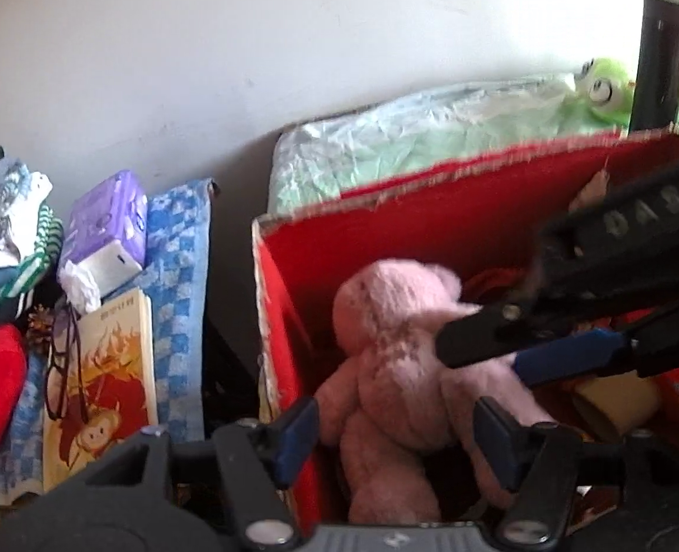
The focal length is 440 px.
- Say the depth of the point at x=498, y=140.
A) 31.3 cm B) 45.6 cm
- B)
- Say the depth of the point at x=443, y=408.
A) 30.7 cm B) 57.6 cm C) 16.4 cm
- C)
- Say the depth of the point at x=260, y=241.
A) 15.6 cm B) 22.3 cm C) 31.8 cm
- B)
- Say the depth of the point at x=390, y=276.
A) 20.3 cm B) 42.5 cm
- A)
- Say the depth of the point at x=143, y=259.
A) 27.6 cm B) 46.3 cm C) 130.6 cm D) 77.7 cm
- B)
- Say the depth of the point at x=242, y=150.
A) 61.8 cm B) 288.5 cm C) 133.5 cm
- A)
